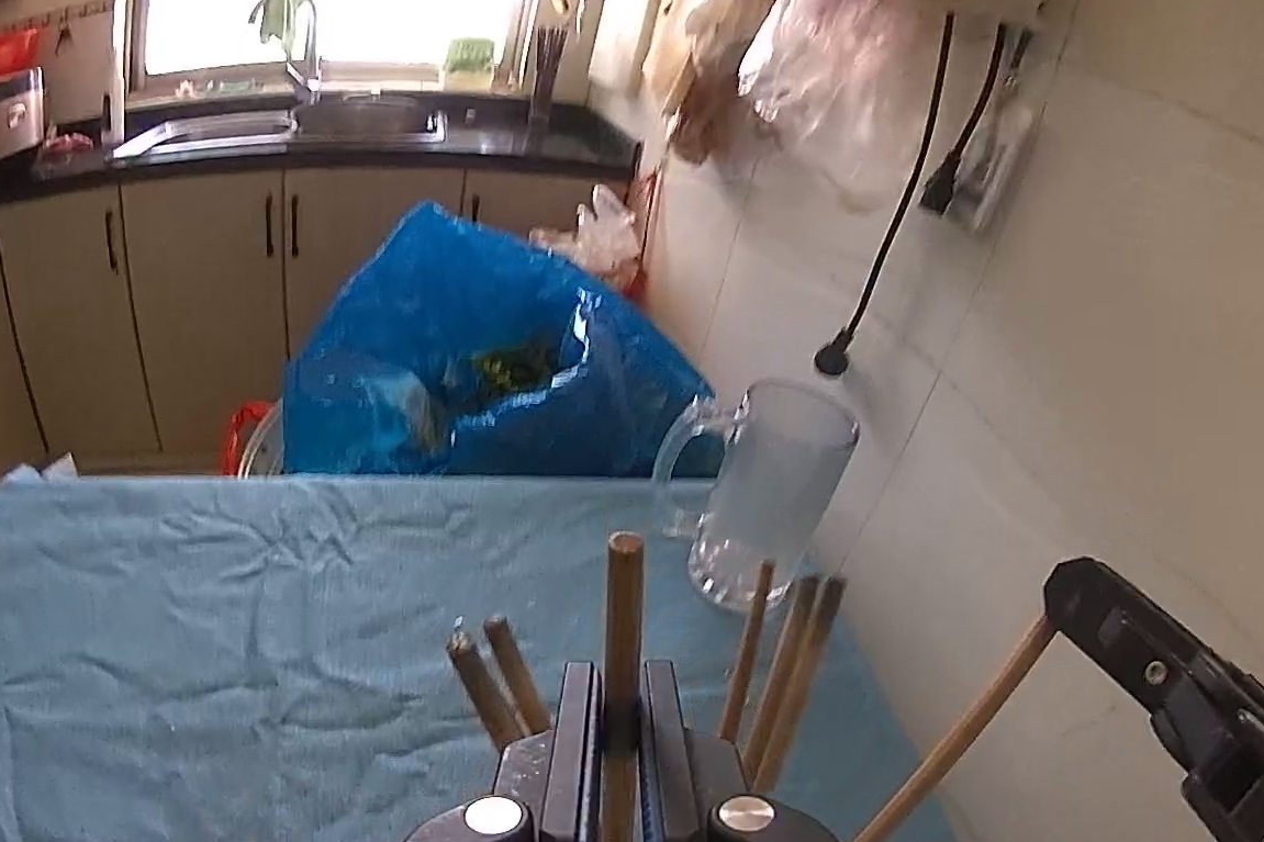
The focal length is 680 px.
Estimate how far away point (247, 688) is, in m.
0.348
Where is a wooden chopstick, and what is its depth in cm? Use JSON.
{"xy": [800, 607], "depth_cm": 22.1}
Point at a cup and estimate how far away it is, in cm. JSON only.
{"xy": [787, 439], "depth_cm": 40.3}
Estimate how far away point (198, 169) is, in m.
1.010
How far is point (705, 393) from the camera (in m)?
0.759
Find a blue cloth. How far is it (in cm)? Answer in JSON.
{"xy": [153, 686], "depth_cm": 32.7}
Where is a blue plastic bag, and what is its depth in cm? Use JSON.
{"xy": [396, 384], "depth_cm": 70.2}
